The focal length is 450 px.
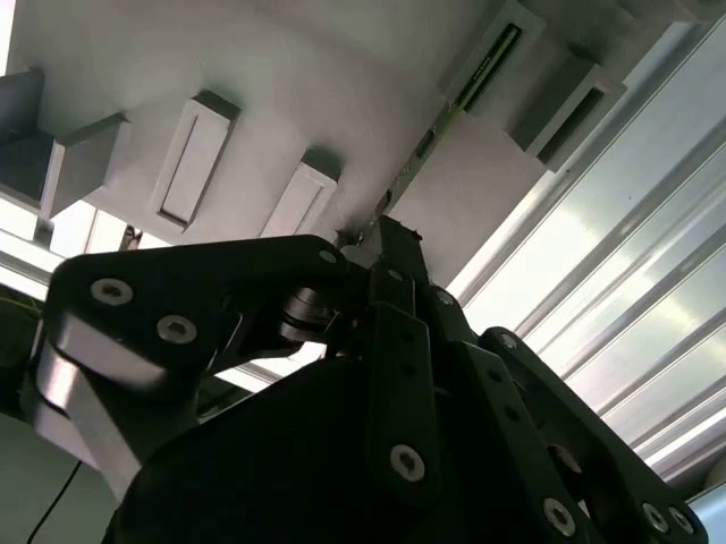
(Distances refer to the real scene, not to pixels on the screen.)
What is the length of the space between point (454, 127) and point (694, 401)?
0.23m

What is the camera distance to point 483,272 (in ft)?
0.73

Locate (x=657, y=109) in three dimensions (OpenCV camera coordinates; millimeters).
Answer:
(120, -65, 180)

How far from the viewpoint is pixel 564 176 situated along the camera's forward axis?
0.20 m

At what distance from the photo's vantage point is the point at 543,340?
0.24 metres

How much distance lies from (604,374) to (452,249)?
0.13 m

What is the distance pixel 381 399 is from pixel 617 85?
13.7 centimetres

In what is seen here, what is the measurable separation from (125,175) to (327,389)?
0.16m

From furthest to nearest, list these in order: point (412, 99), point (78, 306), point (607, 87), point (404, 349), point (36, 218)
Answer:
1. point (36, 218)
2. point (412, 99)
3. point (607, 87)
4. point (404, 349)
5. point (78, 306)

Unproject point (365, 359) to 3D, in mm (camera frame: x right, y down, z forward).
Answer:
(1, 18, 87)

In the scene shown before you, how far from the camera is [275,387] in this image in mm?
77

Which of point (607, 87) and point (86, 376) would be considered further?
point (607, 87)

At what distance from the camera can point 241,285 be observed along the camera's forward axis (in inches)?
3.65

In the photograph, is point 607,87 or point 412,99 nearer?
point 607,87

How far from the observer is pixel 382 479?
0.06 metres

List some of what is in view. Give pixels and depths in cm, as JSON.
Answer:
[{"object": "holder plate", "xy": [261, 68], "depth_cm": 17.1}]

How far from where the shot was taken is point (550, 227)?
209 millimetres

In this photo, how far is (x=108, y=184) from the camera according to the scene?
199 millimetres
